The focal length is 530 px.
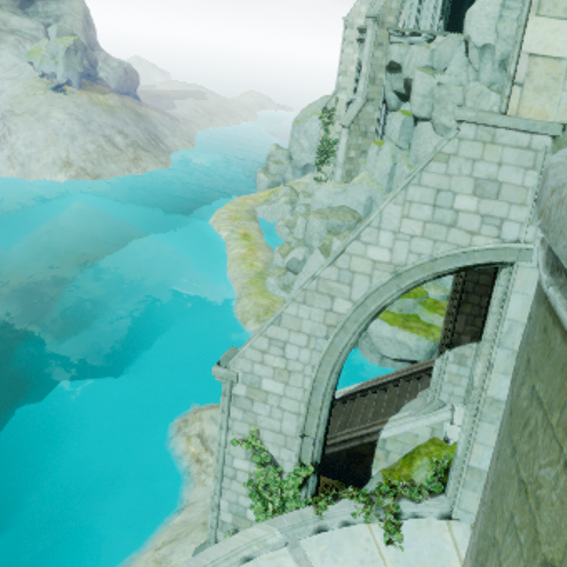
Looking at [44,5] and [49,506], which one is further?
[44,5]

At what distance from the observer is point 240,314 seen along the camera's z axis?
2759 cm

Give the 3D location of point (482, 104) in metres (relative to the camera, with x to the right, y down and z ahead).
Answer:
(9.43, -8.47, 23.48)

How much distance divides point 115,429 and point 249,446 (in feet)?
33.3

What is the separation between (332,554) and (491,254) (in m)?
5.89

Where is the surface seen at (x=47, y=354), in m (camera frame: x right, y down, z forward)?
(-11.95, 3.31, 29.31)

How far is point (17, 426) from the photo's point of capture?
72.7 feet

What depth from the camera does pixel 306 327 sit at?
10567 millimetres

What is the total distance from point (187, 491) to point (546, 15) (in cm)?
1605

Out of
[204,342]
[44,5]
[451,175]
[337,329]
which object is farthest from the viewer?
[44,5]

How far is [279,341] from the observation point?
1087 cm

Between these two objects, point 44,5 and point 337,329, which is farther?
point 44,5

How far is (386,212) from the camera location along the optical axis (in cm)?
917

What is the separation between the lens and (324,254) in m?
25.6

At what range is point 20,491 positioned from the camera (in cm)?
1980

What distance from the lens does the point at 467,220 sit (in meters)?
8.74

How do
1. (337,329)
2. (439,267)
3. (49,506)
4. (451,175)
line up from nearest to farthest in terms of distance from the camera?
(451,175) < (439,267) < (337,329) < (49,506)

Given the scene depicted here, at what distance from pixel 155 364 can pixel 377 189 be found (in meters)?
15.2

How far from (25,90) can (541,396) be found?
55.5m

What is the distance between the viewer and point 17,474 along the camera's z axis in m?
20.4

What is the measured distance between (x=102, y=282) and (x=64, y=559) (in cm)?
2062

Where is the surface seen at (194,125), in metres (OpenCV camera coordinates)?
(-12.55, -22.81, 74.48)

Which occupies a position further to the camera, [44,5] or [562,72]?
[44,5]
